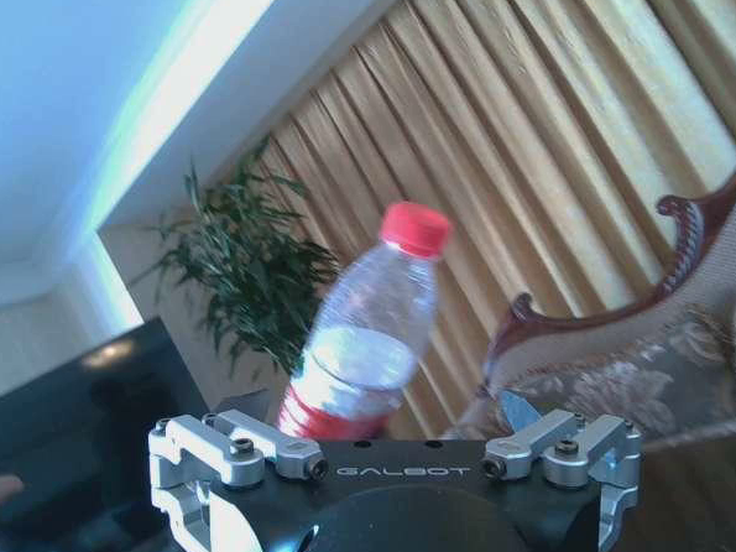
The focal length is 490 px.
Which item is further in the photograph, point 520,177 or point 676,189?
point 520,177

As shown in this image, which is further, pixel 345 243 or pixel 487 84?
pixel 345 243

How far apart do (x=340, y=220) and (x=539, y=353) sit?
144.1 centimetres

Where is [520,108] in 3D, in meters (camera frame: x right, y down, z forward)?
(0.674, -0.743, 2.156)

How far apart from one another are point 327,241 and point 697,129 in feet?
6.00

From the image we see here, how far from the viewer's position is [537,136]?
84.39 inches

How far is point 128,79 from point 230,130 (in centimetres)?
54.7

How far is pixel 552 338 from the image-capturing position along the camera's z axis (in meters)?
1.73

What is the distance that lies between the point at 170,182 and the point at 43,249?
108.7cm

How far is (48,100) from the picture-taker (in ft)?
6.38

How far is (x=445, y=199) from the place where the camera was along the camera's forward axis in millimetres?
2436

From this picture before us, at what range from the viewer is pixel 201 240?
7.490 feet

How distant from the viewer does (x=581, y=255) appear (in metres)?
2.16

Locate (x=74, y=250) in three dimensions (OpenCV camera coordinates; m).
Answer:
(-1.743, -0.151, 2.845)

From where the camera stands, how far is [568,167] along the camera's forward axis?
2107mm

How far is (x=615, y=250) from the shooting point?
2.08 meters

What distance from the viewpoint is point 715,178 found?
1808 mm

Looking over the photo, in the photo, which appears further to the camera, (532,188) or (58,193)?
(58,193)

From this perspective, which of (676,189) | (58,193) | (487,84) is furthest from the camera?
(58,193)

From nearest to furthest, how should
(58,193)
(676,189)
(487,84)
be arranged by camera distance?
(676,189), (487,84), (58,193)

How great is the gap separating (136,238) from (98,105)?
91.8cm

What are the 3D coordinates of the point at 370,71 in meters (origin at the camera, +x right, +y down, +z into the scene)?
(0.013, -1.047, 2.488)

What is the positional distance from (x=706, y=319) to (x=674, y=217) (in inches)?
13.60
